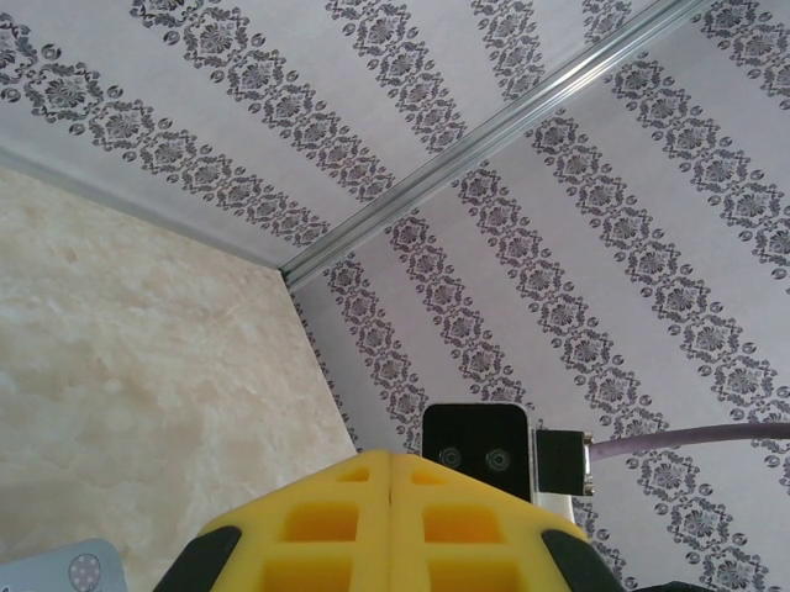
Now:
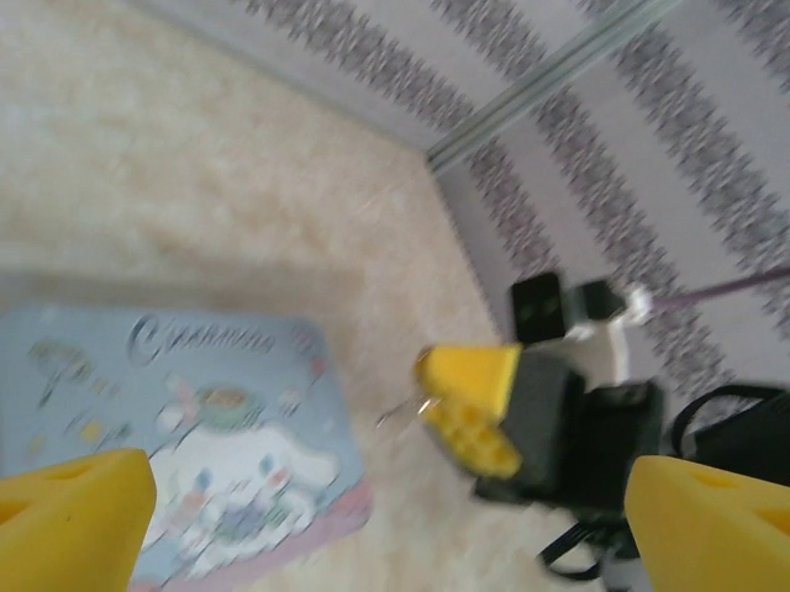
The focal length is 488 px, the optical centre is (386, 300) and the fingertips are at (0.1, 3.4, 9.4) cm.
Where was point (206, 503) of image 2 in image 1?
out of view
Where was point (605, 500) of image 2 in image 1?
out of view
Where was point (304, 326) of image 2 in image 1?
[91, 551]
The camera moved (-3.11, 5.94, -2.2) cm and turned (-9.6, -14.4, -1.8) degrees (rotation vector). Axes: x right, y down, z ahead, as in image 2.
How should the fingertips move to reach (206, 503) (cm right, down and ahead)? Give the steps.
In image 1: out of view, so can't triangulate
Depth ~ 21.0 cm
Right of the camera ~ -7.8 cm
Down from the camera ~ 8.9 cm
From the fingertips = (right, down, depth) - fingertips = (-7.8, 8.9, 21.0) - (0.1, 3.4, 9.4) = (-7.9, 5.5, 11.6) cm
Between the fingers? no
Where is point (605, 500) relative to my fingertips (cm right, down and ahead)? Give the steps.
In image 1: out of view, so can't triangulate
Depth ~ 19.5 cm
Right of the camera ~ 8.9 cm
Down from the camera ~ 8.1 cm
From the fingertips = (right, down, depth) - fingertips = (8.9, 8.1, 19.5) - (0.1, 3.4, 9.4) = (8.8, 4.7, 10.1) cm
Between the fingers? no
